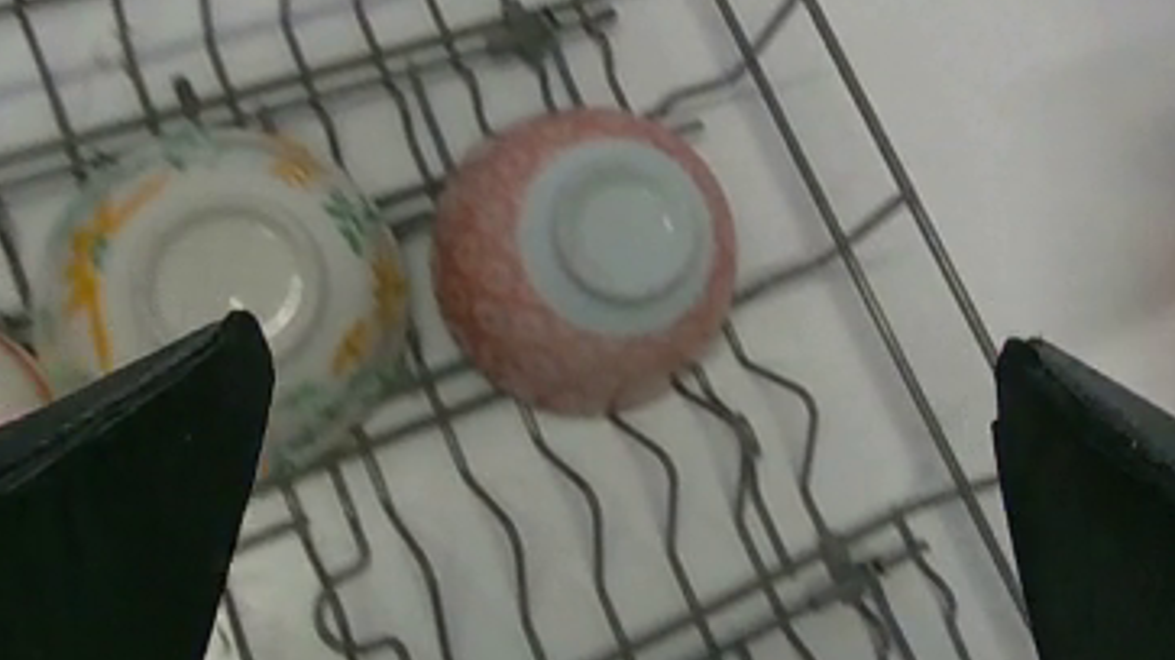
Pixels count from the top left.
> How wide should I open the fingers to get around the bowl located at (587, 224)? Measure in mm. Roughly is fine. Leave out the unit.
105
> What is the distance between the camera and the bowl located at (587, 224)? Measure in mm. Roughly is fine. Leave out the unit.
426
